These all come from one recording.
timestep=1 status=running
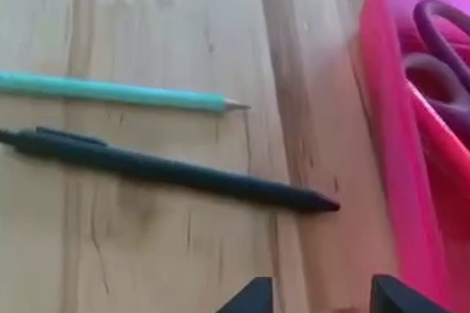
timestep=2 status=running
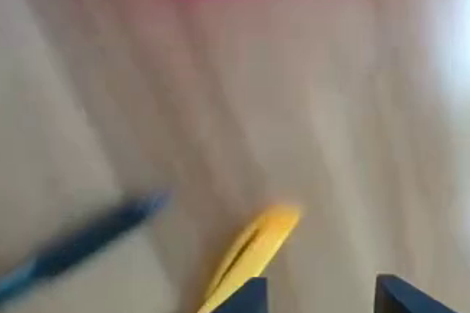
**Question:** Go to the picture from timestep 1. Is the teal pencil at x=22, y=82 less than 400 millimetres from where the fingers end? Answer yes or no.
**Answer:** yes

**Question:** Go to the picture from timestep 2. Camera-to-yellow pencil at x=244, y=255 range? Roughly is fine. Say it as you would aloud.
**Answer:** one hundred ninety-three millimetres

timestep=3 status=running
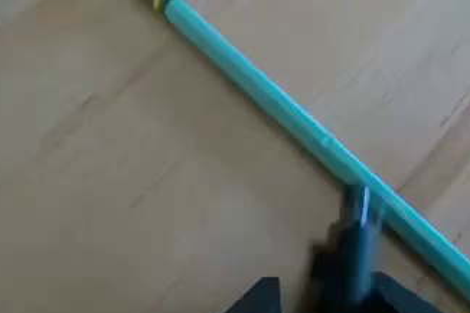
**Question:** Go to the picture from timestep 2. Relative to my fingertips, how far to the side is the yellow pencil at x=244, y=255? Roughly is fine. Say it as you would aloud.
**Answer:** left: twenty-three millimetres

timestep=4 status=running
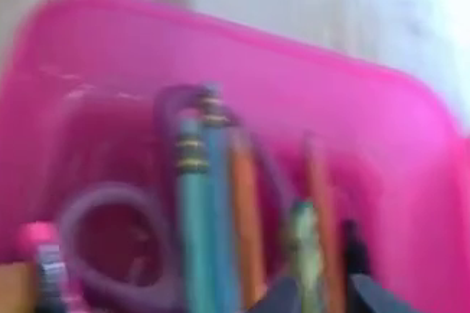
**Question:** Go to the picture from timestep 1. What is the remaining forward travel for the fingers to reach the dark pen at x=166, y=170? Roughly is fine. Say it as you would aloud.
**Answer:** ninety-three millimetres

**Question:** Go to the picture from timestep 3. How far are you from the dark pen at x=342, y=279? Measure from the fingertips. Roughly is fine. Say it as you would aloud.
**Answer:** eight millimetres

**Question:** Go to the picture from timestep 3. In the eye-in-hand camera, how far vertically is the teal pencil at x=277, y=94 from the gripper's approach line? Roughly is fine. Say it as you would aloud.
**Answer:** up: forty-two millimetres

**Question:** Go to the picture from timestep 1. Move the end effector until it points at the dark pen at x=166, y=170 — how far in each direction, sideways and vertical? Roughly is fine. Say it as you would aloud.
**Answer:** left: fifty-six millimetres, up: five millimetres

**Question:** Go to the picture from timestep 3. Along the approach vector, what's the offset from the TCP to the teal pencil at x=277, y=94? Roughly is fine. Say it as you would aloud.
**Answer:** twenty-nine millimetres

